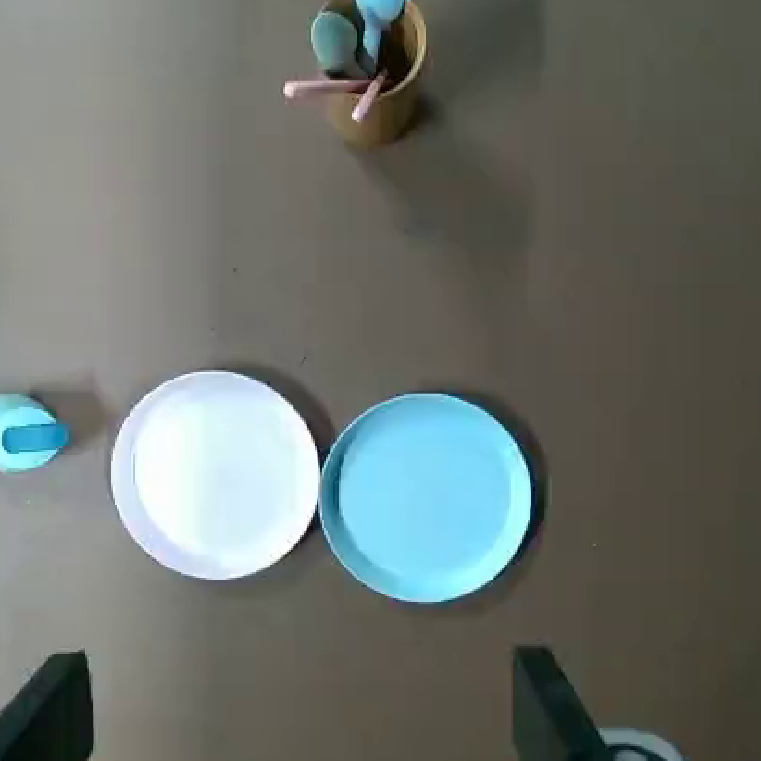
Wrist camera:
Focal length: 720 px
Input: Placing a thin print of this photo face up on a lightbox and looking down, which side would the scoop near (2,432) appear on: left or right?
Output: left
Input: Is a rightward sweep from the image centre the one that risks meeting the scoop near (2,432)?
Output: no
